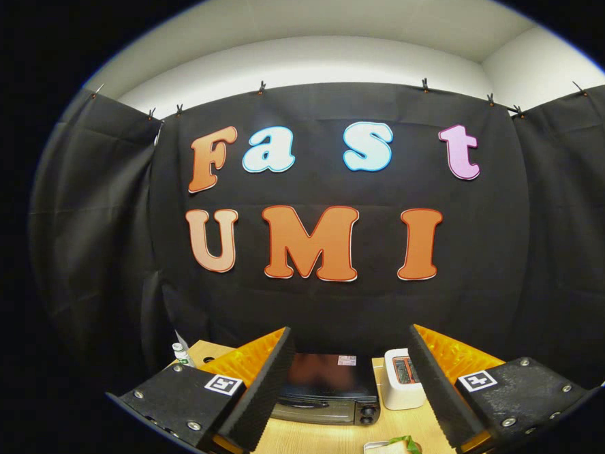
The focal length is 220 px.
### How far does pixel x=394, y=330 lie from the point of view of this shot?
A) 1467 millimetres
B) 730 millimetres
B

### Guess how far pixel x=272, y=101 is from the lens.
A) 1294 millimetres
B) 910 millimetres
B

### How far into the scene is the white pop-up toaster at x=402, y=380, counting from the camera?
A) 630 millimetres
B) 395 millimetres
B

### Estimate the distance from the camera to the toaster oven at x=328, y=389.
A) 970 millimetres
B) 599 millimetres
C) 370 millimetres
C

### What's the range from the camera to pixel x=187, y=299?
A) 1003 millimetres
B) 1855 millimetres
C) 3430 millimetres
A

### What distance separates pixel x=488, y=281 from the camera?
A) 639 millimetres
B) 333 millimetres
A

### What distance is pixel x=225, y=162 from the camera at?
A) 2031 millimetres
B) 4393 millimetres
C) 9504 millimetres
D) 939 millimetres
D

